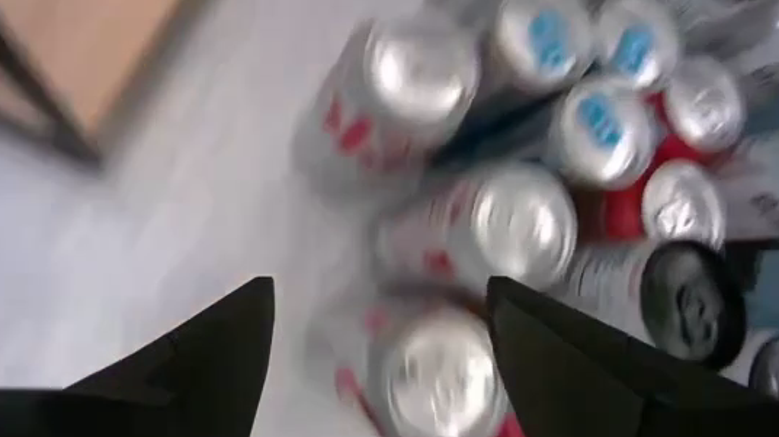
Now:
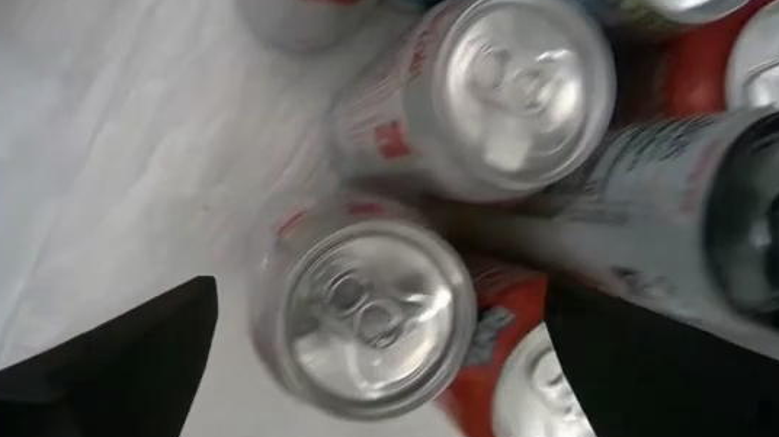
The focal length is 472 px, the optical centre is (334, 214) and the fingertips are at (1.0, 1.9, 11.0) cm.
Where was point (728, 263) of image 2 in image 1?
[661, 331]
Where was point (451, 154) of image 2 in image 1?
[481, 270]
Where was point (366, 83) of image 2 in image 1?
[410, 222]
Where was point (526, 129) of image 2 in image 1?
[526, 252]
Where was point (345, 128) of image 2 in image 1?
[388, 247]
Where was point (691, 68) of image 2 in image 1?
[620, 208]
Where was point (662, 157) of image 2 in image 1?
[611, 268]
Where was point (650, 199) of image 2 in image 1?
[609, 293]
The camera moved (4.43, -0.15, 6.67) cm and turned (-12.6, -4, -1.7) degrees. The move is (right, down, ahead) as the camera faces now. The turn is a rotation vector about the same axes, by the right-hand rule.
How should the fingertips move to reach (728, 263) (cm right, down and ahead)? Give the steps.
Same point in image 1: (661, 331)
Lens distortion: small
Corrected for the turn = (661, 331) rotated by (12.6, 4, 1.7) degrees = (698, 238)
Parallax in x = 698 − 728 = -30 px
Pixels from centre = 698 − 334 = 364 px
Depth = (focal length × move right − pixels from centre × move ahead) / parallax = (472 × 4.43 − 364 × 6.67) / (-30) = (2090.96 − 2427.88) / (-30) = -336.92 / (-30) = 11.2 cm
Right of the camera ≈ 9.5 cm
Down from the camera ≈ 1.2 cm
From the fingertips = (right, down, depth) − fingertips = (9.5, 1.2, 11.2) − (1.0, 1.9, 11.0) = (8.5, -0.7, 0.2) cm
Between the fingers? no
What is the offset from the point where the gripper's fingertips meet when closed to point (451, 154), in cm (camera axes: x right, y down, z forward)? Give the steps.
Same point in image 1: (481, 270)
Lens distortion: small
Corrected for the turn = (481, 270) rotated by (12.6, 4, 1.7) degrees = (517, 171)
Parallax in x = 517 − 451 = 66 px
Pixels from centre = 517 − 334 = 183 px
Depth = (focal length × move right − pixels from centre × move ahead) / parallax = (472 × 4.43 − 183 × 6.67) / 66 = (2090.96 − 1220.61) / 66 = 870.35 / 66 = 13.2 cm
Right of the camera = (x − centre x) × depth / focal length = (451 − 334) × 13.2 / 472 = 3.3 cm
Down from the camera = (y − centre y) × depth / focal length = (154 − 214) × 13.2 / 472 = -1.7 cm
From the fingertips = (right, down, depth) − fingertips = (3.3, -1.7, 13.2) − (1.0, 1.9, 11.0) = (2.3, -3.6, 2.2) cm
Between the fingers? no
